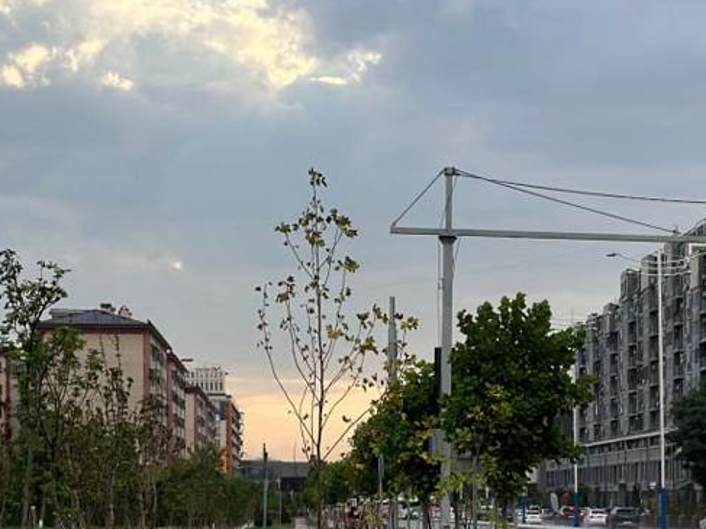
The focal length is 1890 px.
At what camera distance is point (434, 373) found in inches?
1356

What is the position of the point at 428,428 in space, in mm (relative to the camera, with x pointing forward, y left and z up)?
(32699, -1305, -2844)

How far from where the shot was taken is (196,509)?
2559 inches

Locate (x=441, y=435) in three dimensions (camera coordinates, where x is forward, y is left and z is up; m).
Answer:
(29.00, -1.36, -2.64)

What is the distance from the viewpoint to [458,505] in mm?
27799

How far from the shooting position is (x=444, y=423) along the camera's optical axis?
87.9 ft

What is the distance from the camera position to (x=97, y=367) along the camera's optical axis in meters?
33.3

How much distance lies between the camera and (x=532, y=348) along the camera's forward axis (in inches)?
1073

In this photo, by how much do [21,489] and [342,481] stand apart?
44.8m

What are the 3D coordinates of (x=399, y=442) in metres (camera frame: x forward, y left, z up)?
(35.88, -0.88, -3.40)

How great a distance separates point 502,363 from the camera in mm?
27006

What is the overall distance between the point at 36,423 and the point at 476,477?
6.05 meters

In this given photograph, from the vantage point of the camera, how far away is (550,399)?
27.1 meters

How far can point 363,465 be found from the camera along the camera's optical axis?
57.0 m

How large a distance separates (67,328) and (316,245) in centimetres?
1009
